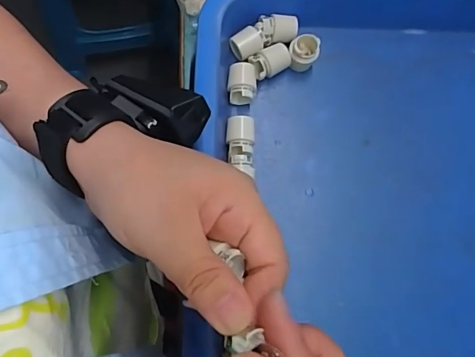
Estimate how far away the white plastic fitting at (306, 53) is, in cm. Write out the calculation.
Opposite edges: (304, 33), (304, 71)
Actual span ≈ 2.9 cm
Span in the image = 71 - 33 = 38 px
Focal length ≈ 430 px
Distance = focal length × actual span / span in the image = 430 × 2.9 / 38 = 32.8 cm
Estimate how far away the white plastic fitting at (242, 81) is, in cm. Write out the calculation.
Opposite edges: (242, 61), (242, 106)
Actual span ≈ 3.3 cm
Span in the image = 106 - 61 = 45 px
Distance = focal length × actual span / span in the image = 430 × 3.3 / 45 = 31.5 cm
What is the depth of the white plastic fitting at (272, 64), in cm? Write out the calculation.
Opposite edges: (254, 69), (289, 52)
Actual span ≈ 2.9 cm
Span in the image = √((289 - 254)² + (69 - 52)²) = 39 px
Distance = focal length × actual span / span in the image = 430 × 2.9 / 39 = 32.0 cm
